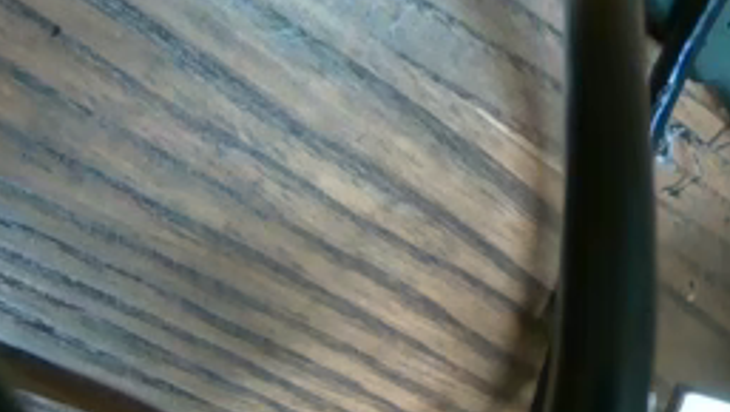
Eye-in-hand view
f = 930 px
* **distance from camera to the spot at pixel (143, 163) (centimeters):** 11.4
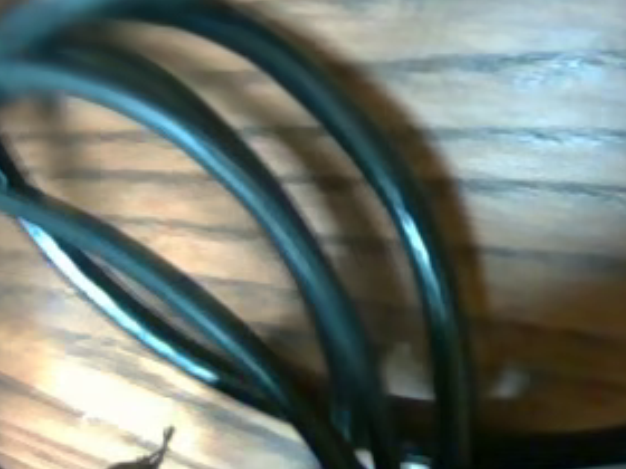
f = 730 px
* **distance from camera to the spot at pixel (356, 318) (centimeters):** 9.3
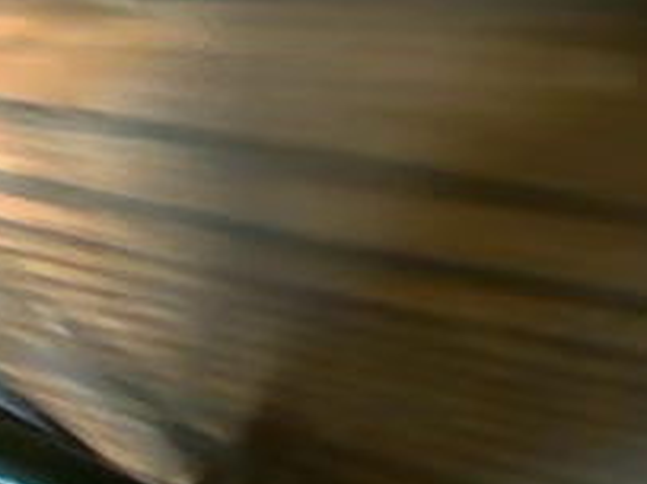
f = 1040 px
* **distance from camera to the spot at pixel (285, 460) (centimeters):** 7.4
